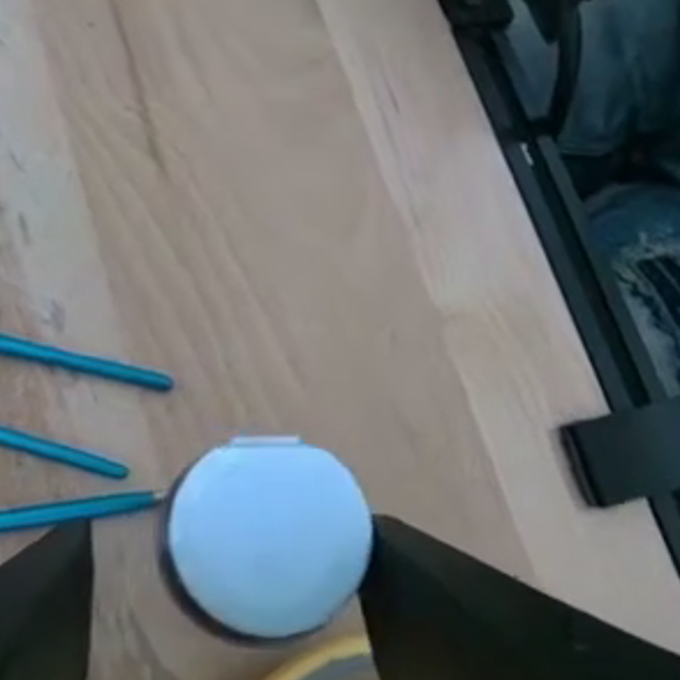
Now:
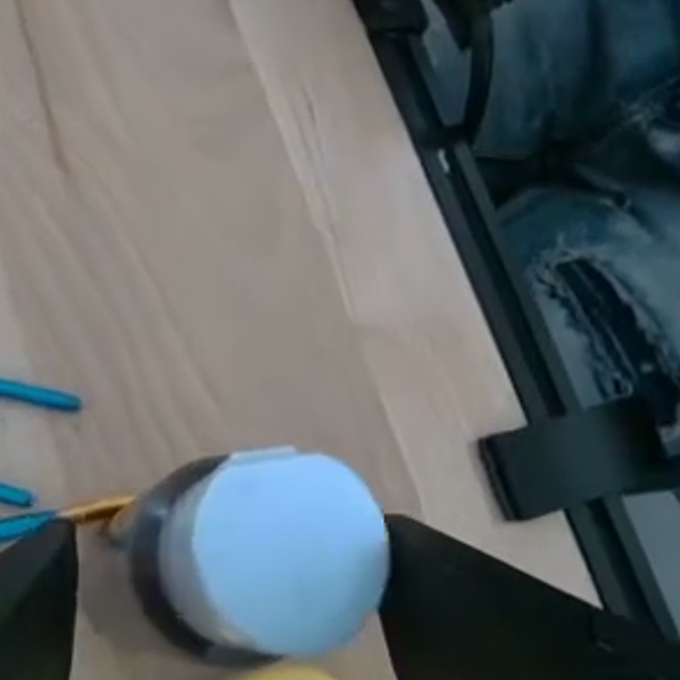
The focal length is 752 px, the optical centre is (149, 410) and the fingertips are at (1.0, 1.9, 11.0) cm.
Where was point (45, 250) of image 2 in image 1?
[139, 240]
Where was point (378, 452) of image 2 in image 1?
[457, 435]
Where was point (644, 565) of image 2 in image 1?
out of view
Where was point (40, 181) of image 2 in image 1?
[136, 173]
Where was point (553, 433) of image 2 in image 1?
[637, 422]
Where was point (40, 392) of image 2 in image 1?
[135, 371]
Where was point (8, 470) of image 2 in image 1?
[105, 445]
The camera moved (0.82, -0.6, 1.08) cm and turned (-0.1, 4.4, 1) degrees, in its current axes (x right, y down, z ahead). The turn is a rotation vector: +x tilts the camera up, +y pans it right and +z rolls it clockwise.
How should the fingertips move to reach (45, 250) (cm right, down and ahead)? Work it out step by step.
Match in image 1: (139, 240)
Lens distortion: small
Corrected for the turn = (139, 240) rotated by (0.1, -4.4, -1) degrees = (78, 239)
Disparity in x = 78 - 45 = 33 px
Pixels from centre = 78 - 149 = -71 px
Depth = (focal length × move right - pixels from centre × move ahead) / disparity = (752 × 0.82 - (-71) × 1.08) / 33 = (616.64 - (-76.68)) / 33 = 693.32 / 33 = 21.0 cm
Right of the camera = (x - centre x) × depth / focal length = (45 - 149) × 21.0 / 752 = -2.9 cm
Down from the camera = (y - centre y) × depth / focal length = (250 - 410) × 21.0 / 752 = -4.5 cm
Offset = (right, down, depth) - fingertips = (-2.9, -4.5, 21.0) - (1.0, 1.9, 11.0) = (-3.9, -6.4, 10.0) cm
Between the fingers? no
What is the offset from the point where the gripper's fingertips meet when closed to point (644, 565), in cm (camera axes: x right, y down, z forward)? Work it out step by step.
Match in image 1: out of view, so can't triangulate
Depth ≈ 21.6 cm
Right of the camera ≈ 14.4 cm
Down from the camera ≈ 4.5 cm
Offset = (right, down, depth) - fingertips = (14.4, 4.5, 21.6) - (1.0, 1.9, 11.0) = (13.4, 2.6, 10.6) cm
Between the fingers? no
